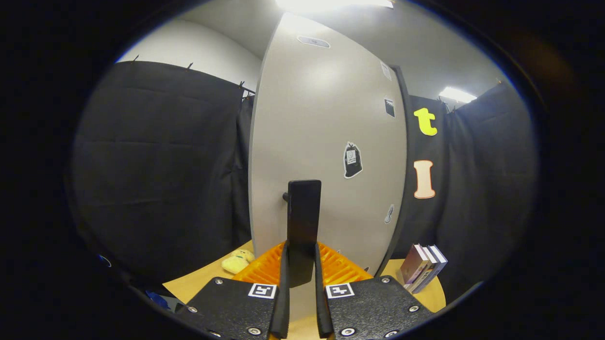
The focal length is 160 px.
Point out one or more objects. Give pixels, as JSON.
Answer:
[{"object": "light wooden tabletop", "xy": [199, 282]}, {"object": "pale grey cabinet door", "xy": [326, 141]}, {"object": "small yellow plush toy", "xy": [238, 261]}]

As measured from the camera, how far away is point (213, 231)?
991mm

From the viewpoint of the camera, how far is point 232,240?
3.582 ft

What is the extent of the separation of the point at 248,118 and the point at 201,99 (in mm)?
467

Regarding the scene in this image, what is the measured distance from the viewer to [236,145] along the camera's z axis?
3.963 feet

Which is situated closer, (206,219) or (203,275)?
(203,275)

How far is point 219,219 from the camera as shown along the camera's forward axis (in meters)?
1.036

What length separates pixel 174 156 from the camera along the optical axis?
2.618 feet

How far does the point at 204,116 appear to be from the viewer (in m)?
0.971

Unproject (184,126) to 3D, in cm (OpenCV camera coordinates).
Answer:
(-81.9, -35.6, 84.6)

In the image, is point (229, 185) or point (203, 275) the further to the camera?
point (229, 185)

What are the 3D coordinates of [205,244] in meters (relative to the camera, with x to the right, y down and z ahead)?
(-0.752, 0.640, 0.922)

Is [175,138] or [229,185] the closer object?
[175,138]

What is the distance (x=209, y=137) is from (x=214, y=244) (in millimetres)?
946

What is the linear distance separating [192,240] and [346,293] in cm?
126.9

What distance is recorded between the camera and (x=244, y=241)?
3.629 feet

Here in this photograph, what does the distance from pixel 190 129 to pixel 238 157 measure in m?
0.468

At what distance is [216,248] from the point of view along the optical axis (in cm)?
98.0
